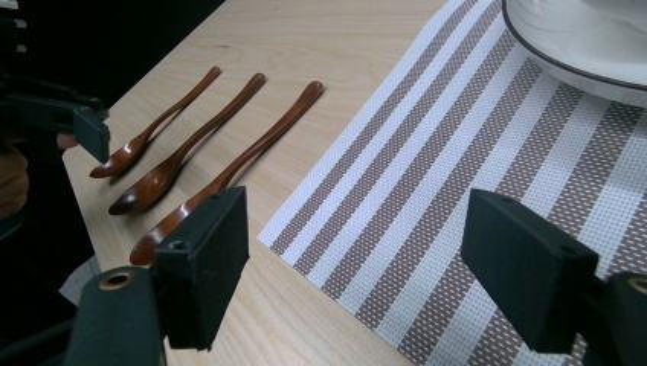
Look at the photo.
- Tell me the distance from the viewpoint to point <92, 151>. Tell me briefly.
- Its depth is about 229 mm.
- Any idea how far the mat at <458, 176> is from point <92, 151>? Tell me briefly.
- My estimate is 237 mm.
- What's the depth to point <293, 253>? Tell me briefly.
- About 179 mm.
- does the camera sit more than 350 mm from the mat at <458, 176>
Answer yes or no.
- no
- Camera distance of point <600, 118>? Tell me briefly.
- Close to 143 mm.
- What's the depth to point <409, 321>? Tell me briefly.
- Roughly 131 mm.
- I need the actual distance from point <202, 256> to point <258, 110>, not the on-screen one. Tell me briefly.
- Straight line: 243 mm.
